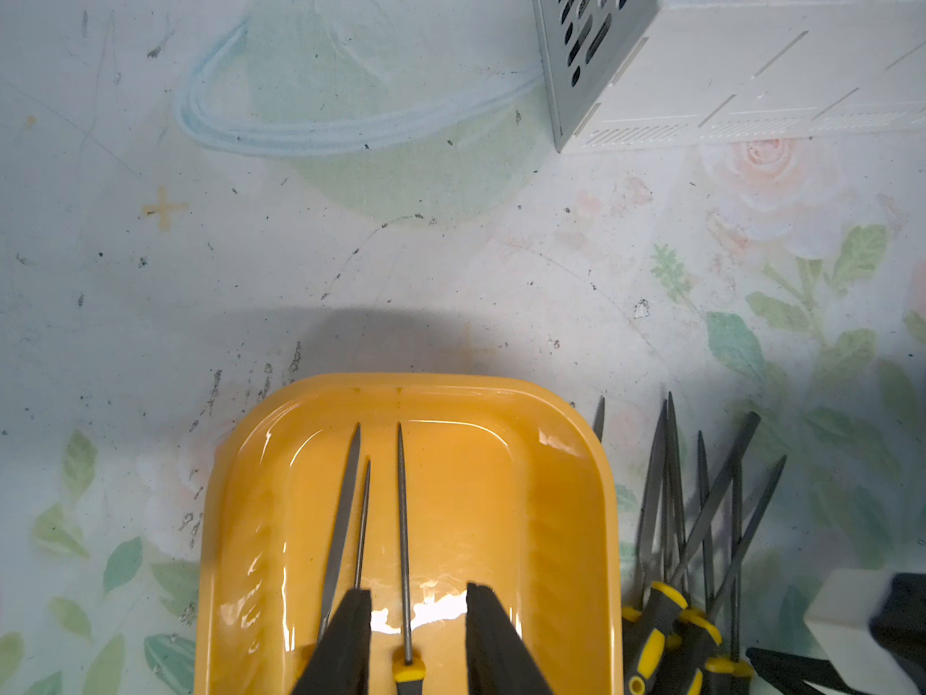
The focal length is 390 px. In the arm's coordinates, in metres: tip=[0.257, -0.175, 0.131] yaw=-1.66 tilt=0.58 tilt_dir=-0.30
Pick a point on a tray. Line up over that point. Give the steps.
Tray: pixel (509, 474)
Where the gripper would land: (387, 492)
Offset right in the image ≈ 0.070 m
Offset up in the image ≈ 0.008 m
Image right, in the arm's axes = (cos(yaw), sin(yaw)) = (cos(-1.66), sin(-1.66)) = (-0.089, -0.996)
Image up, in the arm's axes = (-sin(yaw), cos(yaw)) = (0.996, -0.089)
Move = offset right * image right + offset up * image up = 0.070 * (-0.089, -0.996) + 0.008 * (0.996, -0.089) = (0.002, -0.070) m
Target = tip + move = (0.257, -0.175) + (0.002, -0.070) = (0.259, -0.245) m
Length of the move = sqrt(0.002^2 + (-0.070)^2) = 0.070 m
Lined up before the move (within 0.02 m)? 0.070 >= 0.02, so no
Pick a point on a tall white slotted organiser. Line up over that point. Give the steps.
Tall white slotted organiser: pixel (694, 73)
Where the gripper would land: (387, 492)
Offset right in the image ≈ 0.149 m
Offset up in the image ≈ 0.199 m
Image right, in the arm's axes = (cos(yaw), sin(yaw)) = (cos(-1.66), sin(-1.66)) = (-0.089, -0.996)
Image up, in the arm's axes = (-sin(yaw), cos(yaw)) = (0.996, -0.089)
Move = offset right * image right + offset up * image up = 0.149 * (-0.089, -0.996) + 0.199 * (0.996, -0.089) = (0.185, -0.166) m
Target = tip + move = (0.257, -0.175) + (0.185, -0.166) = (0.442, -0.341) m
Length of the move = sqrt(0.185^2 + (-0.166)^2) = 0.249 m
Lined up before the move (within 0.02 m)? 0.249 >= 0.02, so no
